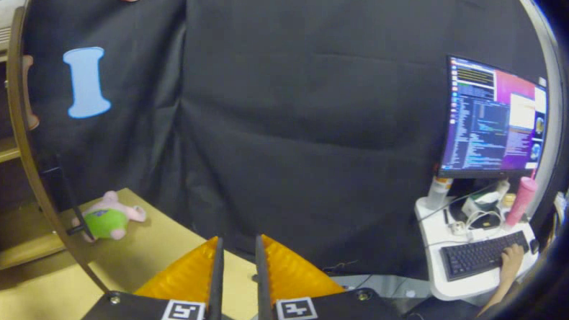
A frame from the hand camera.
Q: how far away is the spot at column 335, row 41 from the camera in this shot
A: Around 24.5 inches.
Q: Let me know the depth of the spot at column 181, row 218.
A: Around 45.0 inches.
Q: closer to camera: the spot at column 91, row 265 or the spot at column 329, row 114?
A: The spot at column 91, row 265.
